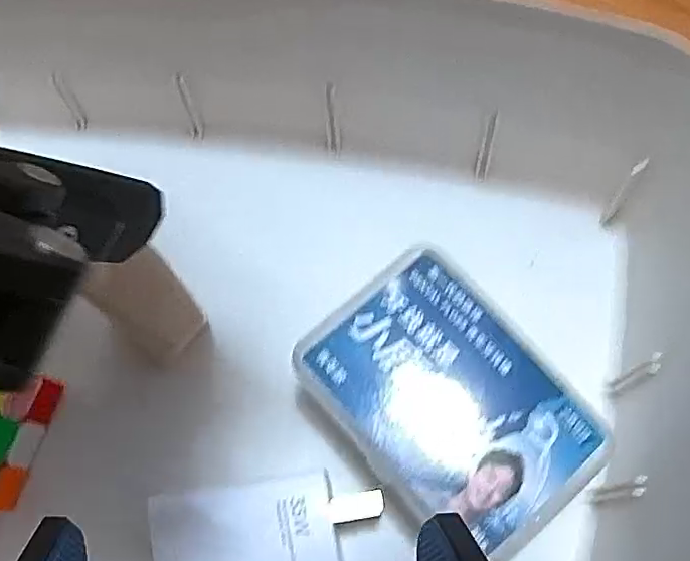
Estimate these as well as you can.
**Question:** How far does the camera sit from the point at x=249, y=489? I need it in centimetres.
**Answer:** I'd estimate 17.0 cm.

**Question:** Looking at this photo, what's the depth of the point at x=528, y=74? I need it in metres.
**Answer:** 0.187 m from the camera.

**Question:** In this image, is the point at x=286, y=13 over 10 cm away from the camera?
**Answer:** Yes.

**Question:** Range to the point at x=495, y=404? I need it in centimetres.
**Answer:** Approximately 16.9 cm.

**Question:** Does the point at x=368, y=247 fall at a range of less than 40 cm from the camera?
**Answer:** Yes.

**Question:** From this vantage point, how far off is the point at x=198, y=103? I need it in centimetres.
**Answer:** Approximately 23.6 cm.

